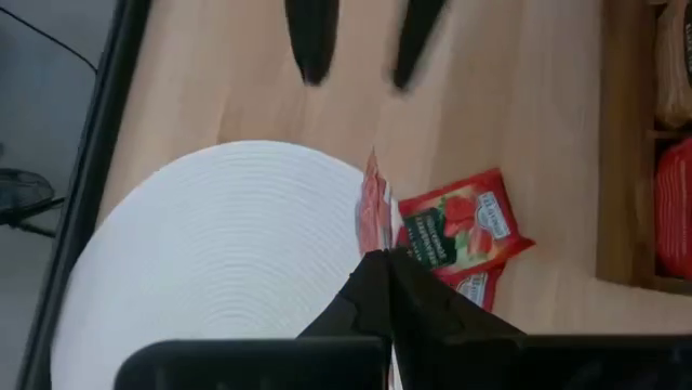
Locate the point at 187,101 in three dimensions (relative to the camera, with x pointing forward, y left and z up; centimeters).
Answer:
(31.9, 14.8, 8.9)

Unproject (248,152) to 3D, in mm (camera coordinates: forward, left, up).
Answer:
(293, 84, 39)

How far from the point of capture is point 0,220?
3.844 feet

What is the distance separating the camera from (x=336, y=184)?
270mm

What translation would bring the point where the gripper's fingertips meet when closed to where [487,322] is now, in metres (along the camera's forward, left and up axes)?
(-0.047, -0.015, -0.003)

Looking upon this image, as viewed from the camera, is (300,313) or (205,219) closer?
(300,313)

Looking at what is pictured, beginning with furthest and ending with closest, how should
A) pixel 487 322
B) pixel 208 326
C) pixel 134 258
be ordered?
1. pixel 134 258
2. pixel 208 326
3. pixel 487 322

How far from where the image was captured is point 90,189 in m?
0.319

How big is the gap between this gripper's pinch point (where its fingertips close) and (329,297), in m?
0.161

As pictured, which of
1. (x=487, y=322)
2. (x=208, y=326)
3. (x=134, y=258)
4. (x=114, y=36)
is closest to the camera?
(x=487, y=322)

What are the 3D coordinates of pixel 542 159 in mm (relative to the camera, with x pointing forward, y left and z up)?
(238, -132, 27)

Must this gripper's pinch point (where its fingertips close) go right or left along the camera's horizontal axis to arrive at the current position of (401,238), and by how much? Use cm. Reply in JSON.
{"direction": "right", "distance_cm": 2.7}

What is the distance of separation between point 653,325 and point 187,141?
0.368m

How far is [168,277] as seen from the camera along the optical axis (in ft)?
0.966

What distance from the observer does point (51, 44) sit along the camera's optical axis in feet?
5.378

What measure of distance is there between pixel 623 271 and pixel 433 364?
212 millimetres

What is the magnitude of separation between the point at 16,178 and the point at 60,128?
0.290 m

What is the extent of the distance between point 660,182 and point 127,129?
1.359ft

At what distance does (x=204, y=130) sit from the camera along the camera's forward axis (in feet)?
1.017

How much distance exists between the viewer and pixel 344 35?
0.944 feet

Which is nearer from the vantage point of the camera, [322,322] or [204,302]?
[322,322]

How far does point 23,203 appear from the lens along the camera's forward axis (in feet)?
4.263

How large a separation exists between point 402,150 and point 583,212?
127 mm

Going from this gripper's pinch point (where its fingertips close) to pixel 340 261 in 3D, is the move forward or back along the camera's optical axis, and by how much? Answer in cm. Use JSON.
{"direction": "forward", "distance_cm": 15.2}

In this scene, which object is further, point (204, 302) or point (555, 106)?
point (204, 302)

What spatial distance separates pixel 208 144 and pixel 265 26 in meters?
0.116

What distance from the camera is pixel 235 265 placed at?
28.2cm
